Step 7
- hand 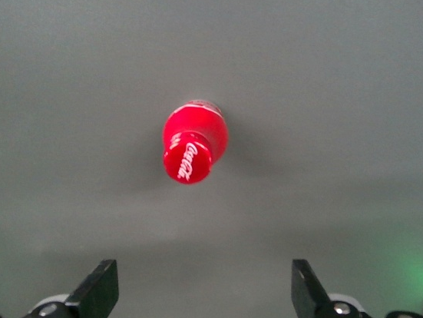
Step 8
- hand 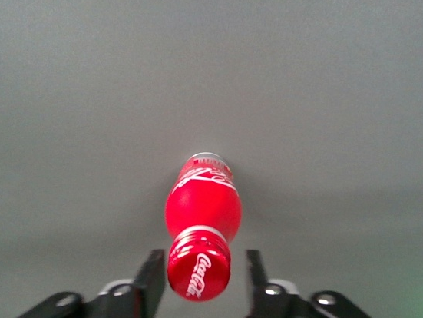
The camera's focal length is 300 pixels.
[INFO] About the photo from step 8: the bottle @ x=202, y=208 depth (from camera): 16.6 cm
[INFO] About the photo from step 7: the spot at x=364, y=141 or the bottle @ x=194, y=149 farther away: The spot at x=364, y=141
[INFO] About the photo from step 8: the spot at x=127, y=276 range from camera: 32.1 cm
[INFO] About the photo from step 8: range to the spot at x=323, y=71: 29.2 cm
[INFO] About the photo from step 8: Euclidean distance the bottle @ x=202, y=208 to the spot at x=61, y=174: 20.2 cm
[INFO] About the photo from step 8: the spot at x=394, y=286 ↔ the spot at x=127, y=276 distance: 30.3 cm
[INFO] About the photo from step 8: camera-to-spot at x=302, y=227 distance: 31.7 cm
